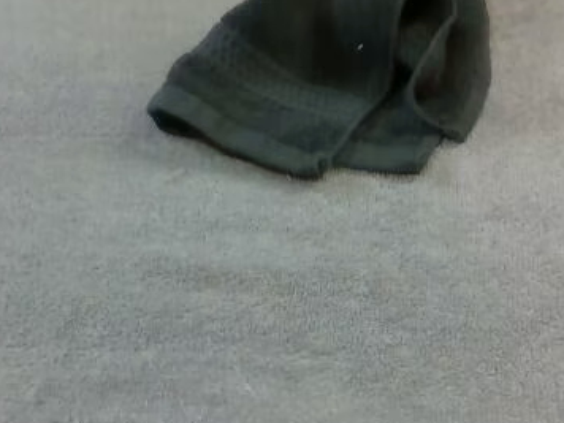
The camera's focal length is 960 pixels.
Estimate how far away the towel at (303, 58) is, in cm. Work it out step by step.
Real size ≈ 17.5 cm
Edge pixels: (181, 58), (488, 58)
Apparent size = 488 − 181 = 307 px
Depth = focal length × real size ÷ apparent size = 960 × 17.5 ÷ 307 = 54.7 cm
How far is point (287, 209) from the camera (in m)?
0.499
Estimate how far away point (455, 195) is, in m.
0.493
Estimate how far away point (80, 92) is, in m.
0.589
